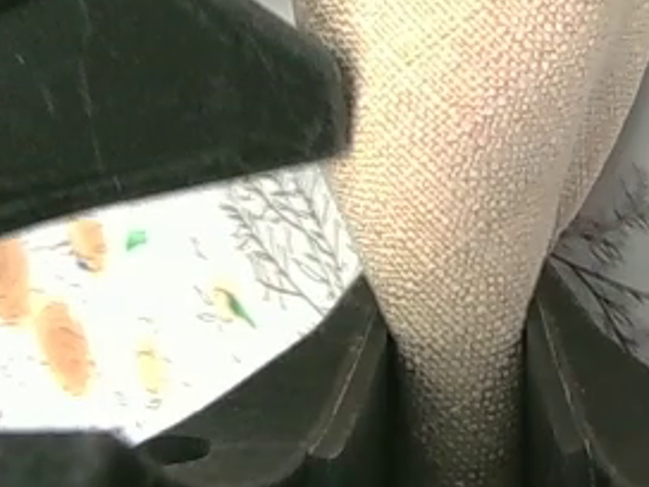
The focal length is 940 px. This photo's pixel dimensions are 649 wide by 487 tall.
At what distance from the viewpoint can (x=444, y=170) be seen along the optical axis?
107mm

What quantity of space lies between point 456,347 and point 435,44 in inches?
1.44

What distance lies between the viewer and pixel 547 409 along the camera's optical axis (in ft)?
0.29

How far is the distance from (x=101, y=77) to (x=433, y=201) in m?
0.04

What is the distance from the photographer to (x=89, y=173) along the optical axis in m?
0.10

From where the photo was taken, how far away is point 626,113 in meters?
0.13

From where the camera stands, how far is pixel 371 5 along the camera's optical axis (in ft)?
0.34

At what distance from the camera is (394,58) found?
10.6cm

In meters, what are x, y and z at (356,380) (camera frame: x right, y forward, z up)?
(0.003, 0.094, -0.013)

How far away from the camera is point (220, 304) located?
0.22 metres

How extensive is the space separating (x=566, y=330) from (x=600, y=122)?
3.1 centimetres

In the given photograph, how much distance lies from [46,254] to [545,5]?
20.9 centimetres

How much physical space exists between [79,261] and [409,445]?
17.1cm

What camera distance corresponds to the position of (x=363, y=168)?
0.11 m

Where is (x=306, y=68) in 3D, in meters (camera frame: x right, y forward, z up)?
(-0.002, 0.102, 0.019)

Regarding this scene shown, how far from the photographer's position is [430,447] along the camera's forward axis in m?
0.12

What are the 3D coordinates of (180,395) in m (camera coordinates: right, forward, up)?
(-0.035, 0.245, -0.037)

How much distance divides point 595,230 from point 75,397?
0.613ft

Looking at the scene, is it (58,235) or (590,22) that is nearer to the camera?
(590,22)
